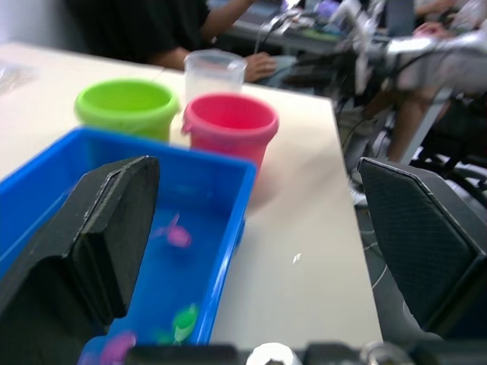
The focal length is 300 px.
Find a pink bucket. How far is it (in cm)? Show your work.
Location: (217, 131)
Edge pixels: (185, 110), (271, 139)
Span in pixels = √((271 - 185)² + (139 - 110)²) = 91 px
Real span ≈ 10.2 cm
Distance from the camera = focal length · real span / span in pixels = 300 · 10.2 / 91 = 33.6 cm
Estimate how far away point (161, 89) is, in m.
0.38
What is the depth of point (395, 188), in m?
0.08
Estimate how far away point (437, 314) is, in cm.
6.4
